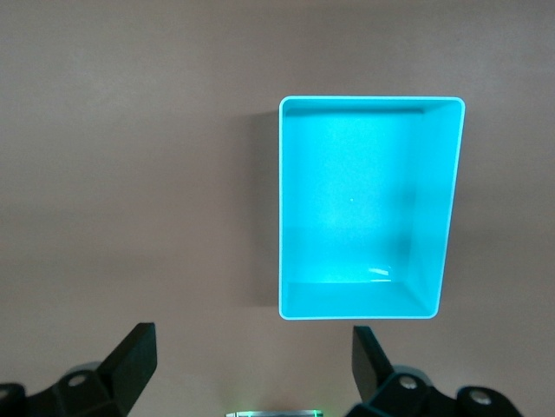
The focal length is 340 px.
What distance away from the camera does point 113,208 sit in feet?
1.677

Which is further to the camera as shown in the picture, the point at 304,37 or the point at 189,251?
the point at 189,251

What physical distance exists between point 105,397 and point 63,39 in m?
0.518

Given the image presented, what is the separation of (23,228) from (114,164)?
18.5 centimetres

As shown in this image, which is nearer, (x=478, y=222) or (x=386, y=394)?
(x=386, y=394)

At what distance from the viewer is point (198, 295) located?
0.545 meters

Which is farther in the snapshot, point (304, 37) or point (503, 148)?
point (503, 148)

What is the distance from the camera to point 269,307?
551 mm

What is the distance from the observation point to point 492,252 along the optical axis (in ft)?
1.730

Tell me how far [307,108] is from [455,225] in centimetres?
29.2

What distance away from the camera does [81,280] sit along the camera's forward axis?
0.540 m

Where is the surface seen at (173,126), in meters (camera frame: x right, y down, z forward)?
(-0.152, -0.120, 0.482)

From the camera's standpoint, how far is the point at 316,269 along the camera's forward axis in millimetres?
537

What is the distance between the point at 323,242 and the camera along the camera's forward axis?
526 millimetres

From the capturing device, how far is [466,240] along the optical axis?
20.63 inches

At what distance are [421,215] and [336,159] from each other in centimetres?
15.1

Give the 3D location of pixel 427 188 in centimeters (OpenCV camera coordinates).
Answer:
(21.1, -3.0, 47.9)

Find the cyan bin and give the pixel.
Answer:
(282, 208)
